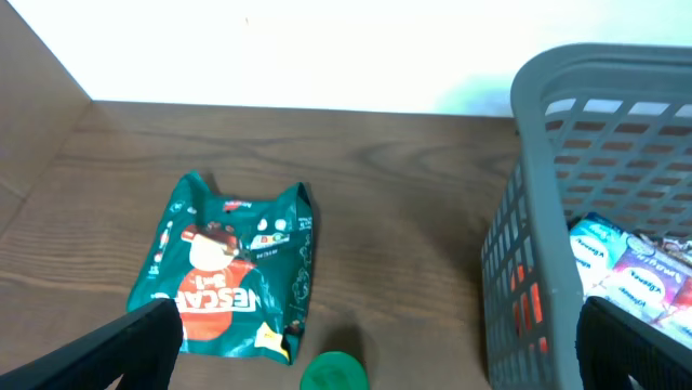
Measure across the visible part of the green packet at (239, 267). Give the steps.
Real size: about 19.3 cm
Opposite edges: (147, 257), (311, 275)
Size in pixels = sqrt((311 - 147)^2 + (275 - 257)^2) = 165 px
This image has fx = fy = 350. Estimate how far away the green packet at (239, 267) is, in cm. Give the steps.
Distance = focal length * real size / size in pixels = 350 * 19.3 / 165 = 40.9 cm
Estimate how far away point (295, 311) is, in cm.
40.1
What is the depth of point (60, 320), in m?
0.445
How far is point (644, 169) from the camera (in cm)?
34.5
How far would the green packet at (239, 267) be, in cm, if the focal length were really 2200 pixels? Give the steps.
Distance = focal length * real size / size in pixels = 2200 * 19.3 / 165 = 257.3 cm
